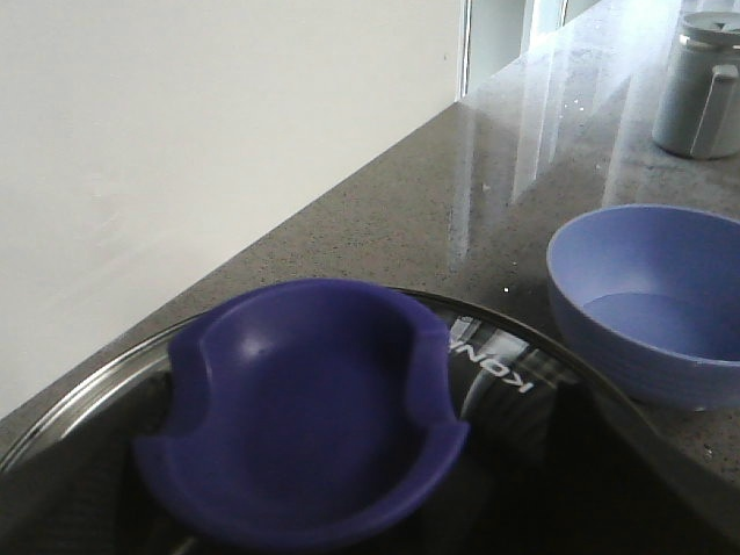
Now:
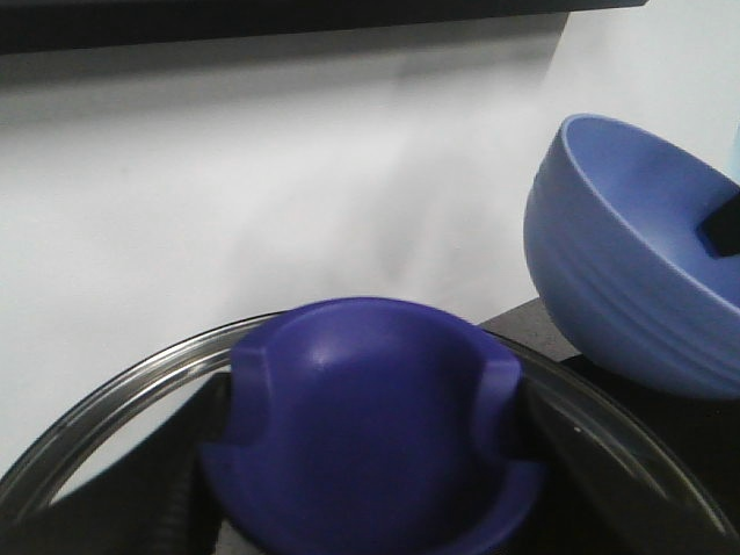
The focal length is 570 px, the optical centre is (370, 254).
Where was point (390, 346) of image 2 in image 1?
moved
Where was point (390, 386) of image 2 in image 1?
moved
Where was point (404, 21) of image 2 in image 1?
out of view
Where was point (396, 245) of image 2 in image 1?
out of view
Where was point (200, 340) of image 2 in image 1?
moved
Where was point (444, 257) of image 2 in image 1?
[85, 210]
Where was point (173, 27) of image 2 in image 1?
out of view
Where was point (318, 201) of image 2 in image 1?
out of view
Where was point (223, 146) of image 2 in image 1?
out of view
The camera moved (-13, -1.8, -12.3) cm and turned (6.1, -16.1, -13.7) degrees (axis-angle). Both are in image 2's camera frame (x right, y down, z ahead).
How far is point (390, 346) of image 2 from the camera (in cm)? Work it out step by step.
In image 1: it moved, so can't triangulate
Depth ≈ 11.9 cm
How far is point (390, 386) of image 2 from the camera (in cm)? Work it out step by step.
In image 1: it moved, so can't triangulate
Depth ≈ 11.5 cm
